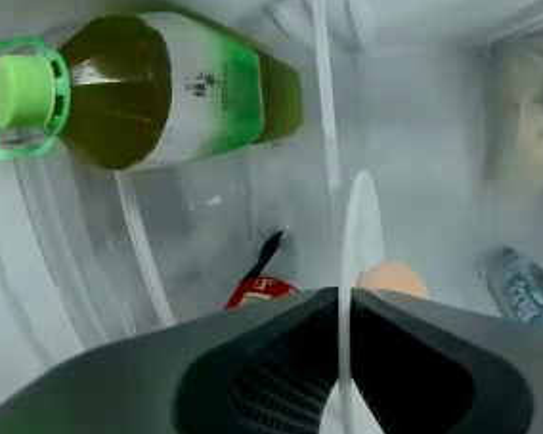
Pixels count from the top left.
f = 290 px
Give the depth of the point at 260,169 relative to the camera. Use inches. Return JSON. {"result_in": 17.5}
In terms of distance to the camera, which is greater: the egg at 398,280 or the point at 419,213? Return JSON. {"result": "point at 419,213"}
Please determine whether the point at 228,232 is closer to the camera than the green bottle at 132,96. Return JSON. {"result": false}
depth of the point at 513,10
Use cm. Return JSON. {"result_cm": 15.6}
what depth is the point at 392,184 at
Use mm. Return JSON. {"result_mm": 441}
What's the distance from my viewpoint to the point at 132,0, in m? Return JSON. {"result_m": 0.140}
